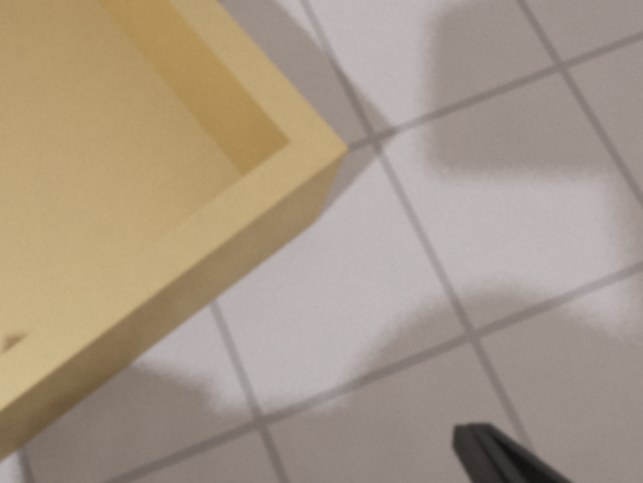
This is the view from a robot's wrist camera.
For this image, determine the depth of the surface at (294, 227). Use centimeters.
14.5

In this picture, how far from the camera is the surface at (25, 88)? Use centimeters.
15.6

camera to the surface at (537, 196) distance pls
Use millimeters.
168

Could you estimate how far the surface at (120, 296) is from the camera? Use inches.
4.2

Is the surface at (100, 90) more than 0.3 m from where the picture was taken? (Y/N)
N

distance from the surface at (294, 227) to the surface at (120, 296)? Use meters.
0.048

